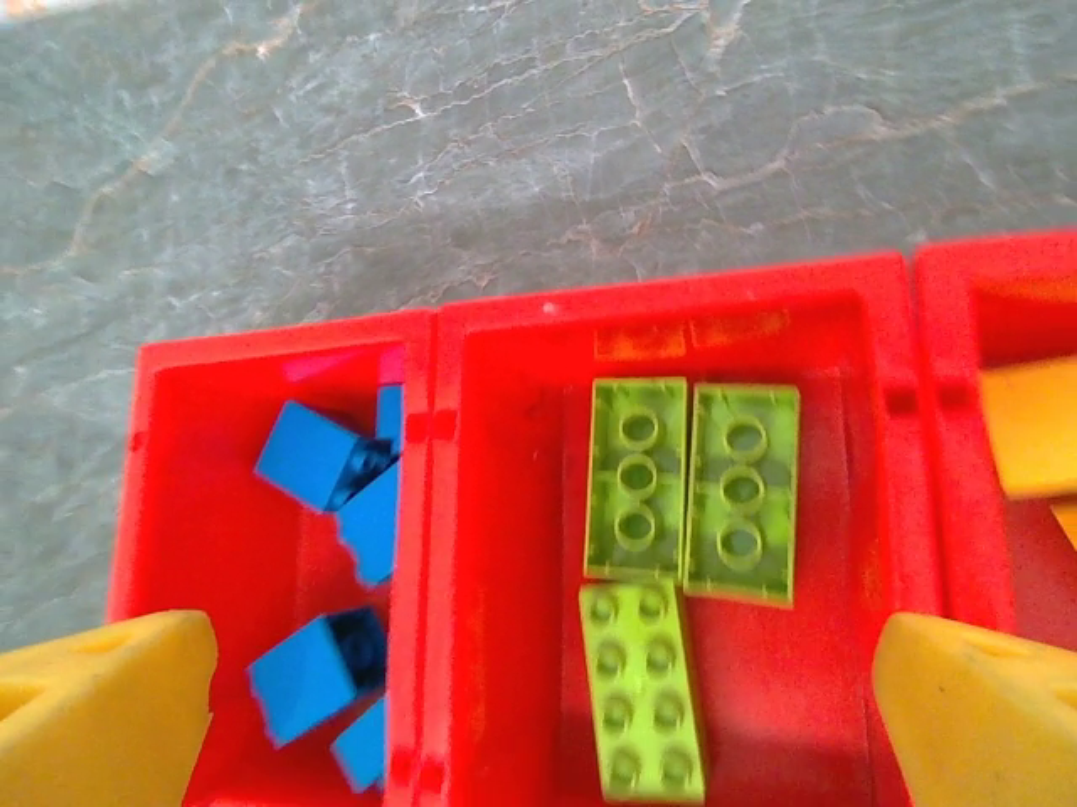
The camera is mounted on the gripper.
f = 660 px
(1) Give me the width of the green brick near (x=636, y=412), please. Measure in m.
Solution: about 0.031 meters
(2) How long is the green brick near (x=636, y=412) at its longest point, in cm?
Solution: about 6.4 centimeters
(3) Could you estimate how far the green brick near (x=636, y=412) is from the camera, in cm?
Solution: about 21.5 centimeters
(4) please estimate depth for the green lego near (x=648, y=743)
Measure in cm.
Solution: about 20.0 centimeters
